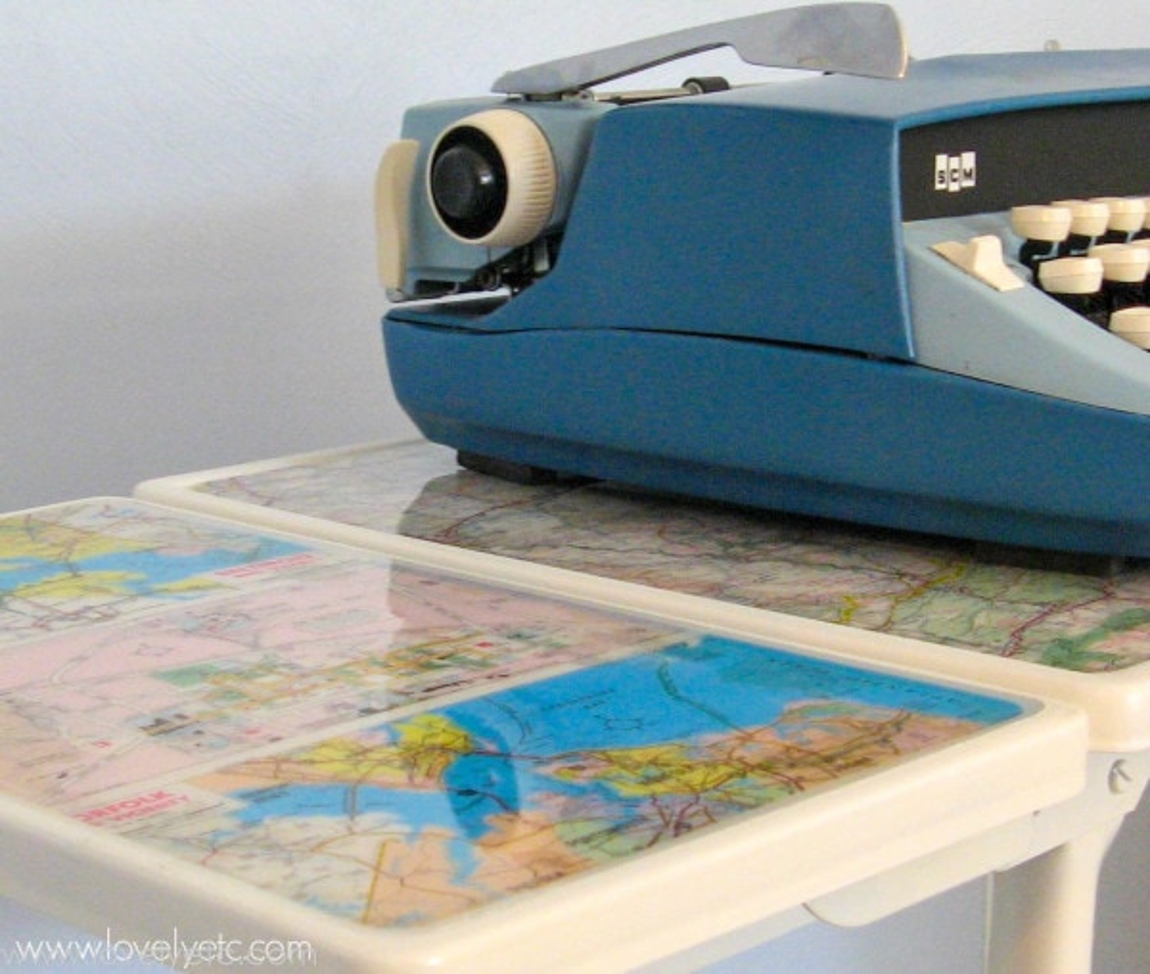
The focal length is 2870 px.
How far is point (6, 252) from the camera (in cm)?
103.6
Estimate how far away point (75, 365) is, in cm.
106.2
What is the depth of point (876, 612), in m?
0.753
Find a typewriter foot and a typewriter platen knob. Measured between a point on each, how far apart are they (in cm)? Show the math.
Typewriter foot: pixel (506, 468), depth ≈ 92.0 cm
Typewriter platen knob: pixel (493, 179), depth ≈ 84.9 cm
Offset across the image ≈ 8.5 cm
Depth offset = 92.0 - 84.9 = 7.1 cm
Total distance = √(offset across the image² + depth offset²) = √(8.5² + 7.1²) = 11.1 cm
